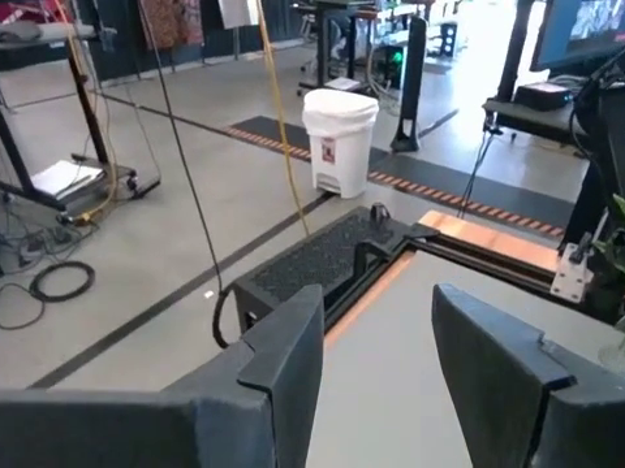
Find the difference in distance from the camera, the surface at (33, 47) versus the surface at (444, 338). (in metres) Answer in a sentence.
=> Depth-wise, the surface at (33, 47) exceeds the surface at (444, 338) by 1.94 meters.
Tell me how far into the scene the surface at (201, 232) sits, measured from the camera. (in metres) Answer in a sentence.
=> From the viewpoint of this photo, the surface at (201, 232) is 2.44 meters away.
The surface at (276, 377) is how far from the camera in metres? Answer in a sentence.
=> From the lens, the surface at (276, 377) is about 0.06 meters away.
Of the surface at (242, 382) and the surface at (500, 94), which is a longer way from the camera? Answer in a sentence.
=> Looking at the surface at (242, 382) and the surface at (500, 94), the one further back is the surface at (500, 94).
Can you tell if the surface at (154, 324) is more than 1.4 meters away from the camera? (yes/no)
=> yes
